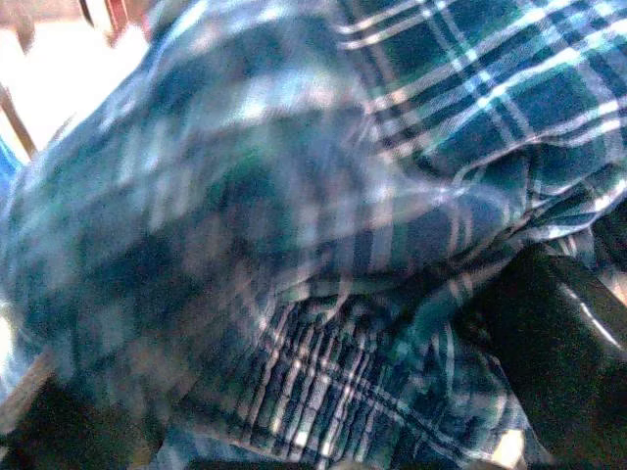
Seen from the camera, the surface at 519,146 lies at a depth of 71 mm.
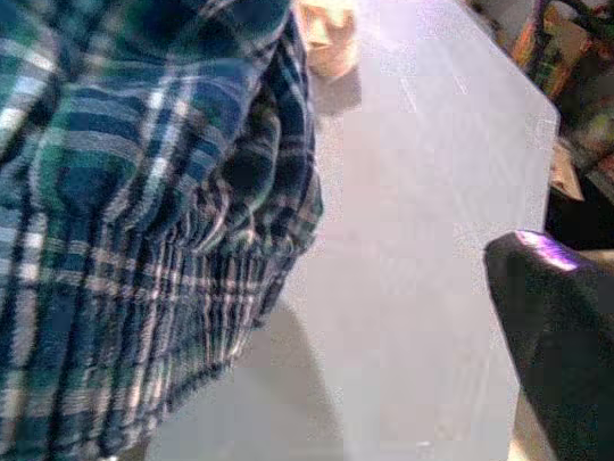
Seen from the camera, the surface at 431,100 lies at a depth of 428 mm.
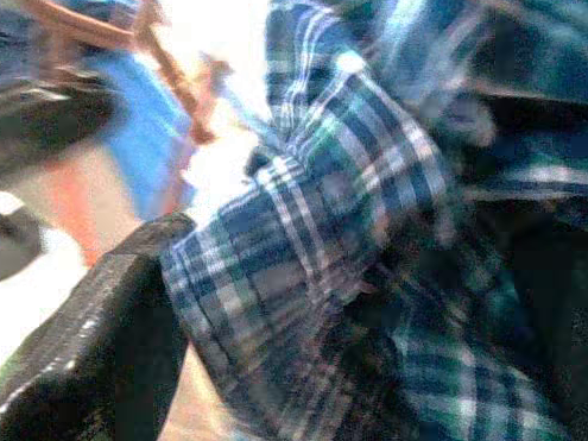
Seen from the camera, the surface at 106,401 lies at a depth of 63 mm.
